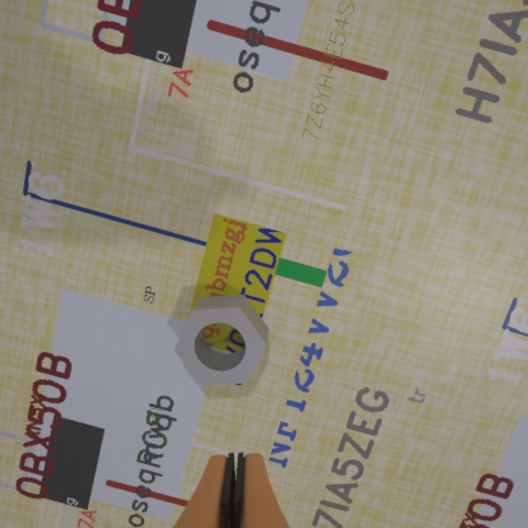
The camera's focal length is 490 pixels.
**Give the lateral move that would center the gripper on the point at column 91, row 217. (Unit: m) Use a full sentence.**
The side-to-side move that centers the gripper on the point at column 91, row 217 is 0.078 meters left.

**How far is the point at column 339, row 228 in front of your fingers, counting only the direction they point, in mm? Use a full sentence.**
Along the gripper's pointing direction, the point at column 339, row 228 lies ahead of the fingertips by 129 millimeters.

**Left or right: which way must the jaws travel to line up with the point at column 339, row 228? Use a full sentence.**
To reach the point at column 339, row 228, the hand has to go right.

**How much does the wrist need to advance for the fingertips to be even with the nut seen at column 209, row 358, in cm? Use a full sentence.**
Along where the gripper points, the separation between its tips and the nut seen at column 209, row 358 is 12.2 centimeters.

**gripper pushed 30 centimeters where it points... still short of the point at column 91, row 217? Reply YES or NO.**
NO

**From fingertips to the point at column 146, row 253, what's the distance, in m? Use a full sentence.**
The straight-line distance between the gripper tips and the point at column 146, row 253 is 0.148 meters.

